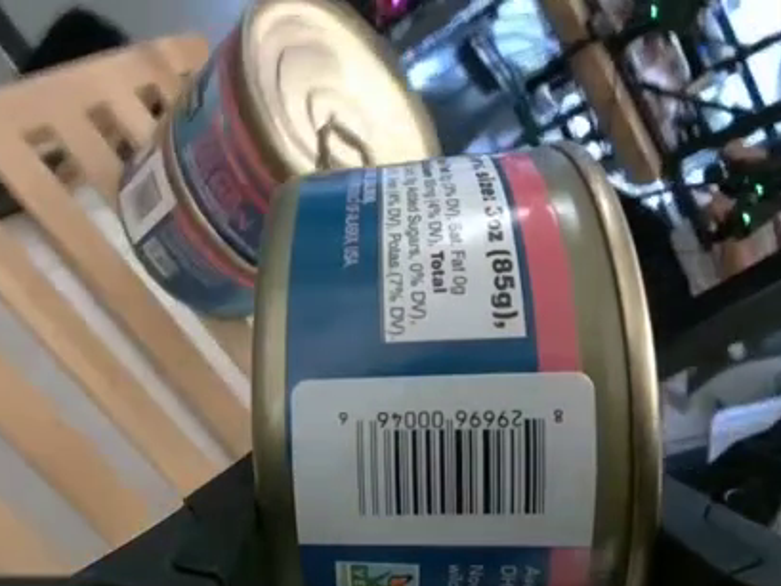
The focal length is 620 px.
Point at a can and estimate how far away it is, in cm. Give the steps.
Position in the image: (461, 451)
Edge pixels: (255, 421), (656, 408)
Size in pixels = sqrt((656 - 255)**2 + (421 - 408)**2) = 401 px
Real size ~ 4.3 cm
Depth = focal length * real size / size in pixels = 620 * 4.3 / 401 = 6.6 cm
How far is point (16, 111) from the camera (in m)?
0.19
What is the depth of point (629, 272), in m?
0.07
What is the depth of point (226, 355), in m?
0.23
